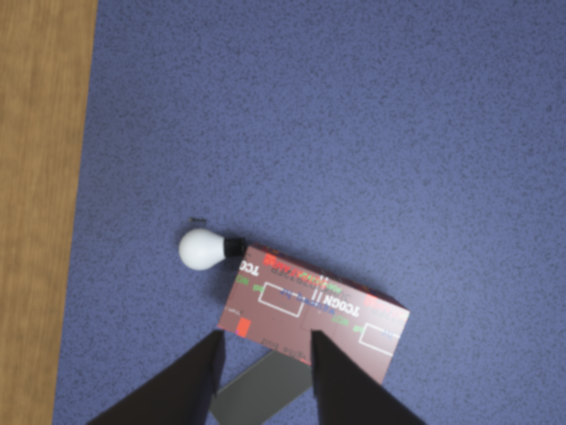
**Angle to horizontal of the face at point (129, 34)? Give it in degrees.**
approx. 0 degrees

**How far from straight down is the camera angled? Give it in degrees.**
approx. 2 degrees

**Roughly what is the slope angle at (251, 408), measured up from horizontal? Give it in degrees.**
approx. 0 degrees

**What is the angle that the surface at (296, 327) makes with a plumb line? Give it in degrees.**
approx. 90 degrees

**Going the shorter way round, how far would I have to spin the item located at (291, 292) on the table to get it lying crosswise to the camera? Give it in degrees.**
approx. 22 degrees

